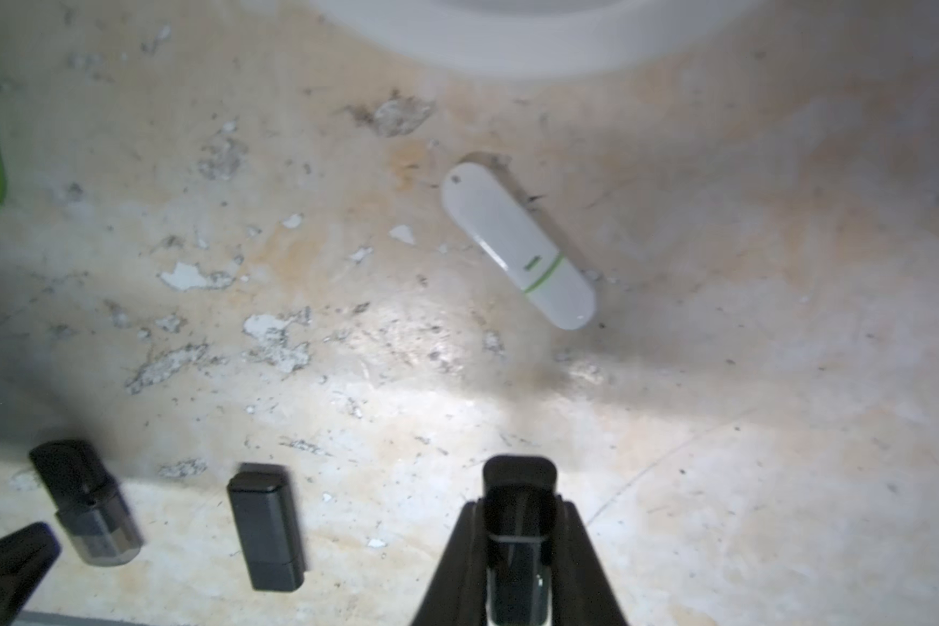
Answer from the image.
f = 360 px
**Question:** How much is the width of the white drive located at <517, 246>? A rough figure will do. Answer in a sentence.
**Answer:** The width of the white drive located at <517, 246> is 17 millimeters.

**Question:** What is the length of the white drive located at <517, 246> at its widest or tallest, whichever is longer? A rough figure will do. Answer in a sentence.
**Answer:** The overall length of the white drive located at <517, 246> works out to 63 millimeters.

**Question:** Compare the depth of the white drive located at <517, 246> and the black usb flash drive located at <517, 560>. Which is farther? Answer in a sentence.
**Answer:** Looking at the white drive located at <517, 246> and the black usb flash drive located at <517, 560>, the one further back is the white drive.

